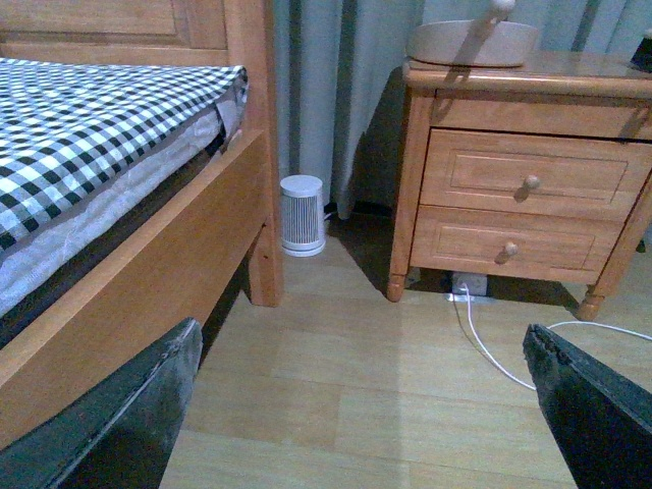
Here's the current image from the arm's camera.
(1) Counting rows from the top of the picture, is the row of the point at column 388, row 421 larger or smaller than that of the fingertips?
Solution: larger
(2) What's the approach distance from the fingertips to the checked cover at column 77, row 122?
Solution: 10.2 inches
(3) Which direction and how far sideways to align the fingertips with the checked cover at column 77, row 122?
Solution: 8.3 inches to the left
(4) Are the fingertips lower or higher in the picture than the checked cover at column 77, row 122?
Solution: lower
